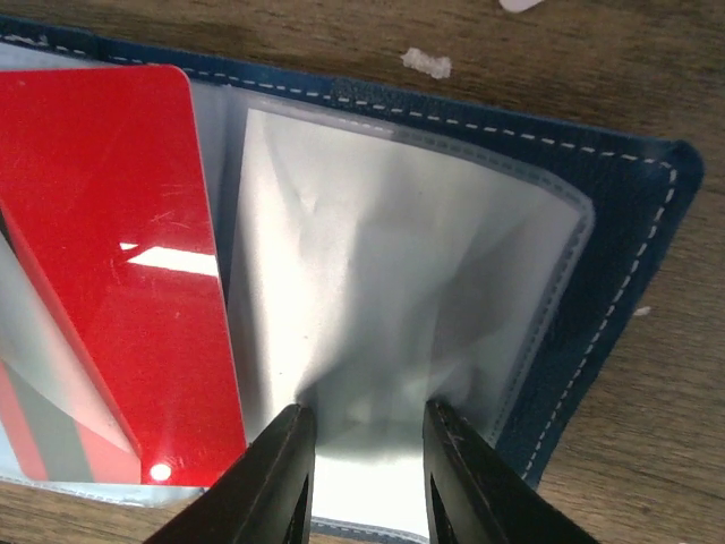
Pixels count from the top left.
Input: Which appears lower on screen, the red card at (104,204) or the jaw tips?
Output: The jaw tips.
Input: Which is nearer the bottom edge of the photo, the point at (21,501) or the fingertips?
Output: The point at (21,501).
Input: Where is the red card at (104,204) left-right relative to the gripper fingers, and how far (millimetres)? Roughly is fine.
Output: 44 millimeters left.
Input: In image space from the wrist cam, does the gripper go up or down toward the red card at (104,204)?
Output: Up.
